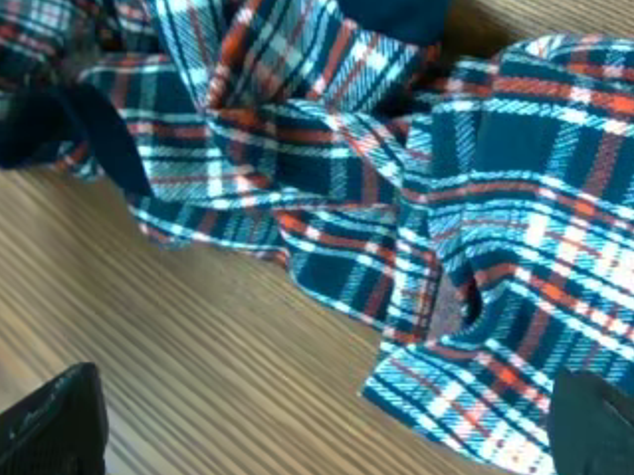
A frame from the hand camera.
Operator: What's the distance from the claw tips to the plaid garment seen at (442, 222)? Roughly is fine.
Robot: 140 mm.
